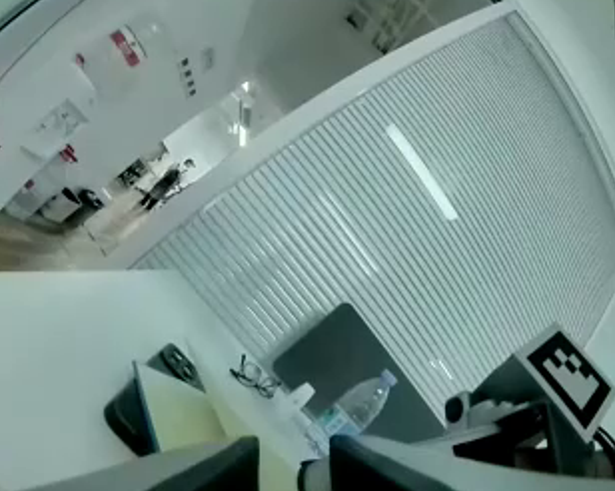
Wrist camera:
The scene depth at the surface at (568, 310) is thirty-six inches.
Looking through the camera, the surface at (382, 362) is about twenty-seven inches away.
Of the surface at (274, 86) and the surface at (202, 362), the lower depth value goes to the surface at (202, 362).
Between the surface at (392, 28) and the surface at (94, 152), the one that lies farther from the camera is the surface at (392, 28).
Judging by eye, the surface at (302, 284) is twenty-eight inches from the camera.
